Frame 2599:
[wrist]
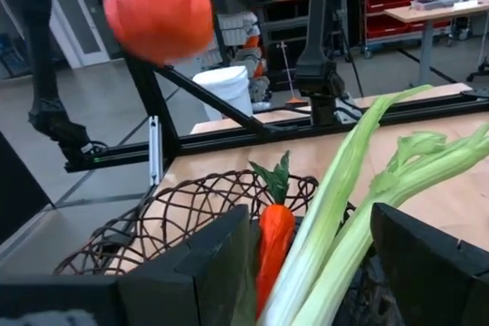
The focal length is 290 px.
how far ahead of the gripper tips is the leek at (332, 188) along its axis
5.5 in
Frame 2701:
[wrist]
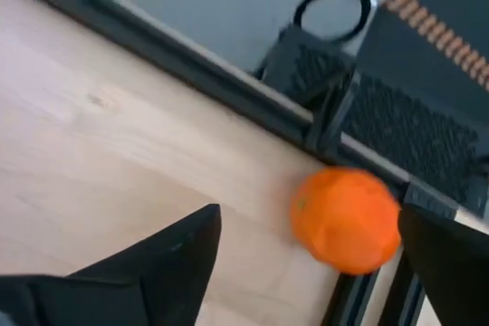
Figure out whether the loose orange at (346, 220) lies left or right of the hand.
right
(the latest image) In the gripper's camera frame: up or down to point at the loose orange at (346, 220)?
down
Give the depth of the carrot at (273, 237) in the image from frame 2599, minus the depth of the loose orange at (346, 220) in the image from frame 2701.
5.1 in
